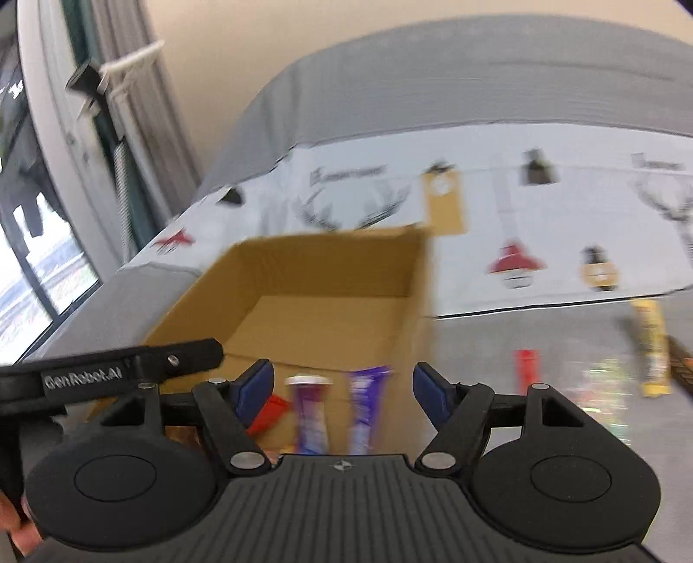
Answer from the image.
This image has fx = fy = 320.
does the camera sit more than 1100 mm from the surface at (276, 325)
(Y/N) N
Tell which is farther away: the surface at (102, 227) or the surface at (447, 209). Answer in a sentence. It's the surface at (102, 227).
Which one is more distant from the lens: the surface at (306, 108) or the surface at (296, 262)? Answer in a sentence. The surface at (306, 108) is farther.
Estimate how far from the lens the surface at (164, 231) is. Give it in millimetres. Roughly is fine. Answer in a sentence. I'd say 510 mm.
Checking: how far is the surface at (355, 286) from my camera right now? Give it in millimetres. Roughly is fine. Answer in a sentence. The surface at (355, 286) sits about 448 mm away.
